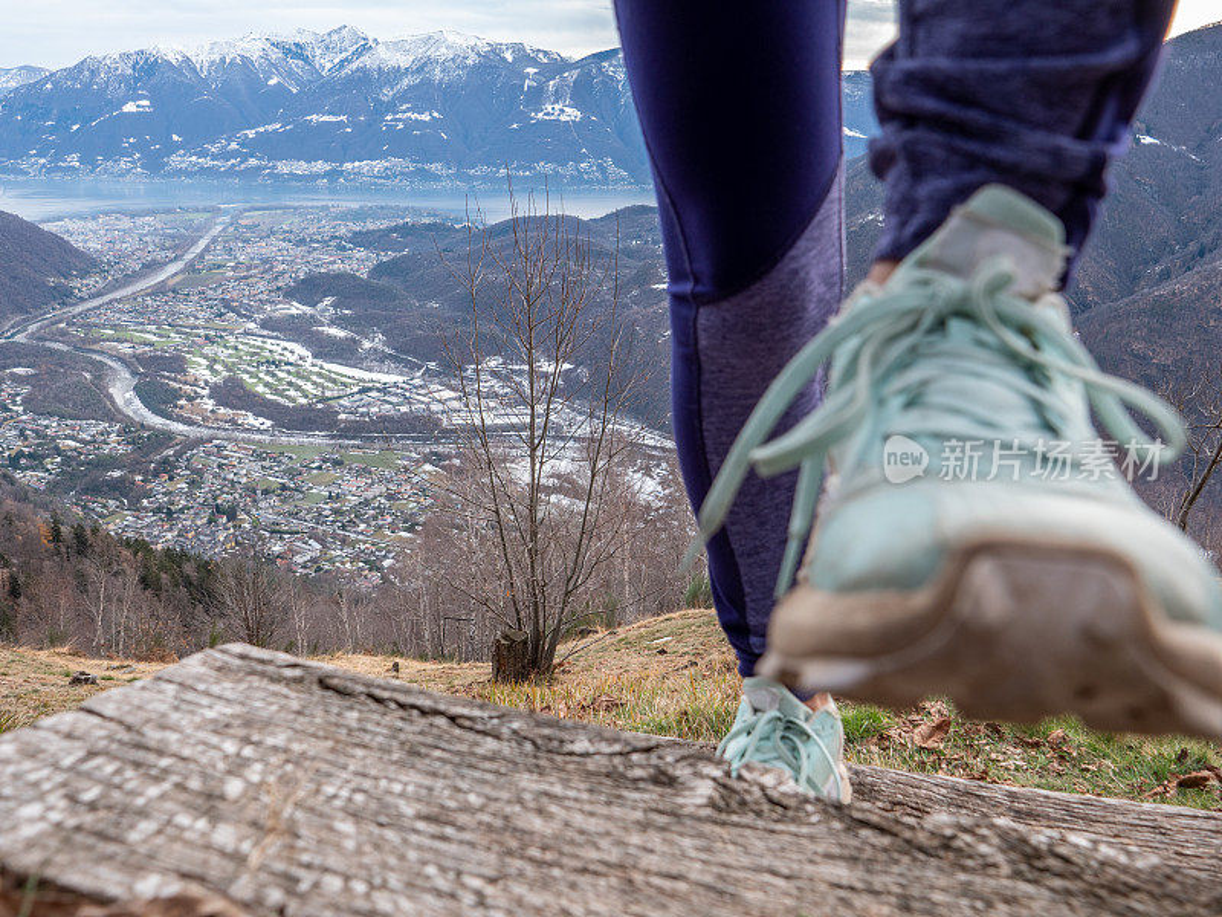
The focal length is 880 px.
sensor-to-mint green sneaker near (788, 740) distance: 76 centimeters
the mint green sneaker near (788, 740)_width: 8 centimeters
